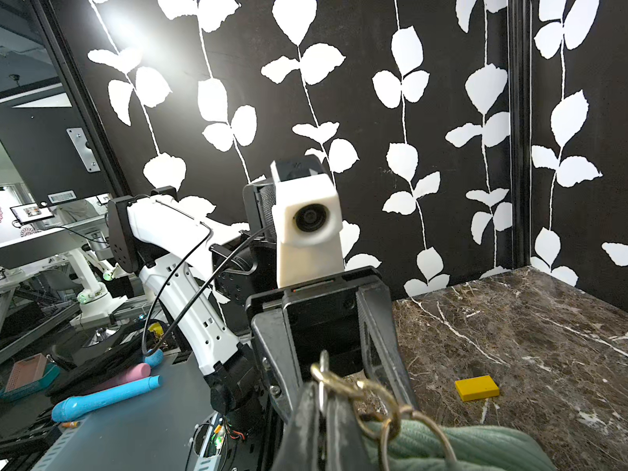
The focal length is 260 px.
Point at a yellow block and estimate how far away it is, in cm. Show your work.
Location: (477, 386)
Endpoints: (458, 391), (497, 385)
Apparent span = sqrt((497 - 458)**2 + (391 - 385)**2) = 39 px
True span ~ 6.4 cm
Distance from the camera = focal length * true span / apparent span = 260 * 6.4 / 39 = 42.7 cm
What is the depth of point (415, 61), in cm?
62.5
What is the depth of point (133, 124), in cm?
62.9
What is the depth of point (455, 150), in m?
0.69
